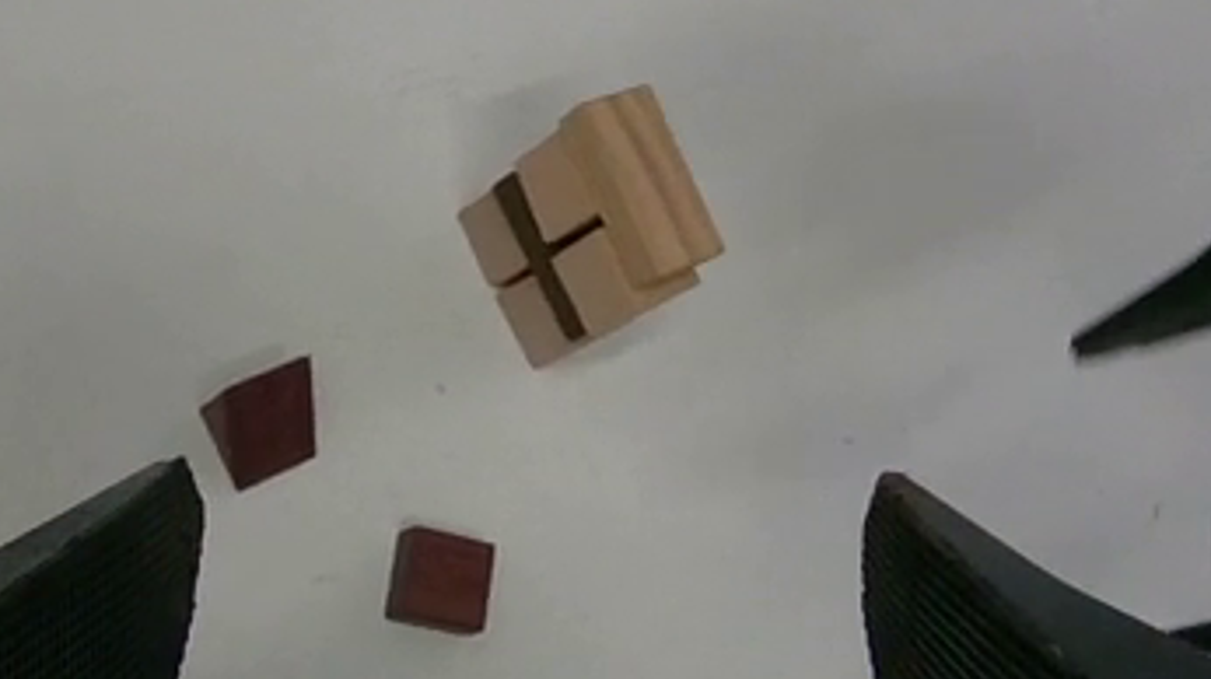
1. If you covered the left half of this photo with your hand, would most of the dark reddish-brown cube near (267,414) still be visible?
no
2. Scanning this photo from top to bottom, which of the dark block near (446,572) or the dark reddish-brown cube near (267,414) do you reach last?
the dark block
